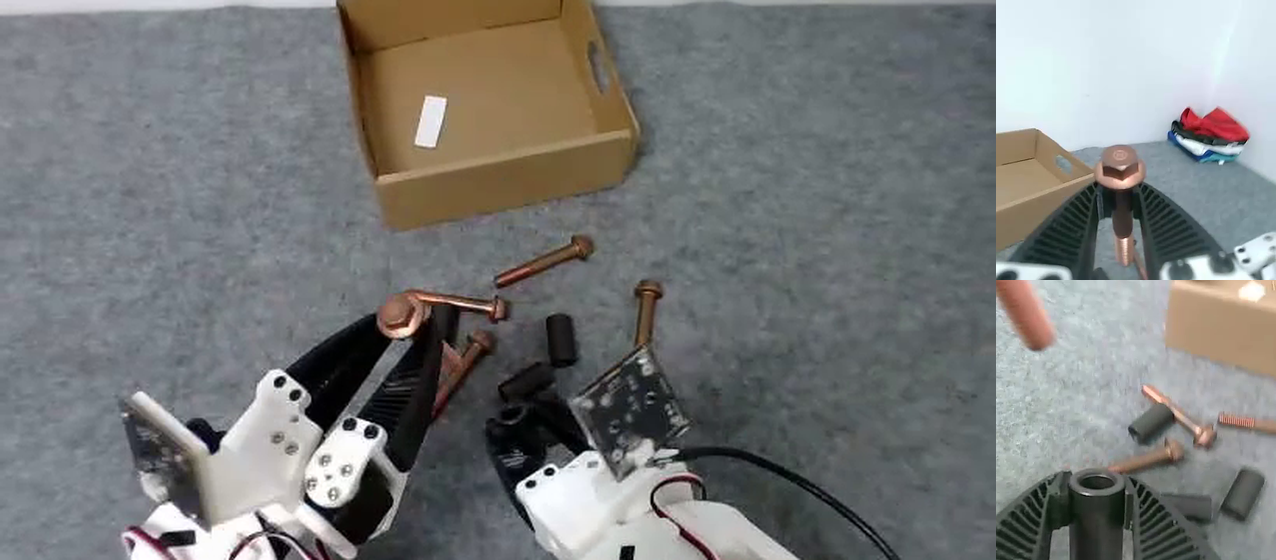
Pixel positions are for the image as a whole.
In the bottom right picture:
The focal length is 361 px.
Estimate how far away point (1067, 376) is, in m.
0.312
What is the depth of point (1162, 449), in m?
0.261
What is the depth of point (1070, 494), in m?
0.122
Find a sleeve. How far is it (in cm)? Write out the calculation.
Location: (1095, 535)
Endpoints: (1069, 527), (1123, 527)
Span in pixels = 1123 - 1069 = 54 px
Physical span: about 1.9 cm
Depth = focal length * physical span / span in pixels = 361 * 1.9 / 54 = 12.7 cm
